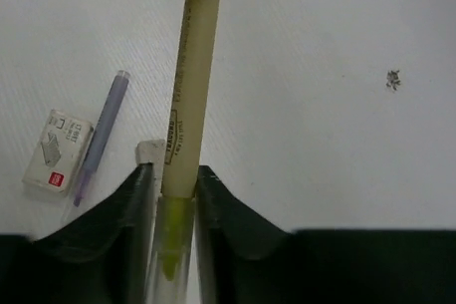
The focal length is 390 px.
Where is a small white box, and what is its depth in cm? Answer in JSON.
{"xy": [66, 137], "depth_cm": 27.2}
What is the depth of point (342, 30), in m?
0.357
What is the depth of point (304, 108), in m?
0.326
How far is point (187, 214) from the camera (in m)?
0.126
